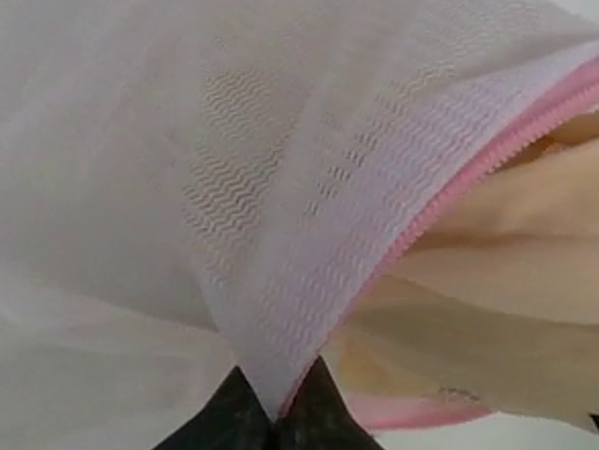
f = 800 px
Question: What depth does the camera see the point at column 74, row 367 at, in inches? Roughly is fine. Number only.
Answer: 11

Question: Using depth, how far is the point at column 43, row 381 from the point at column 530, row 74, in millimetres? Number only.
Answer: 223

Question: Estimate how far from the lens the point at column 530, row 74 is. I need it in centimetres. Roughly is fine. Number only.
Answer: 11

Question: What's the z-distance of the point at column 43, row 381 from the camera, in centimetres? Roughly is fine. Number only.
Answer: 28

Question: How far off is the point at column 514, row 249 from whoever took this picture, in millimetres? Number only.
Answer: 123

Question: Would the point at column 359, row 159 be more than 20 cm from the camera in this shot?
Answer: No

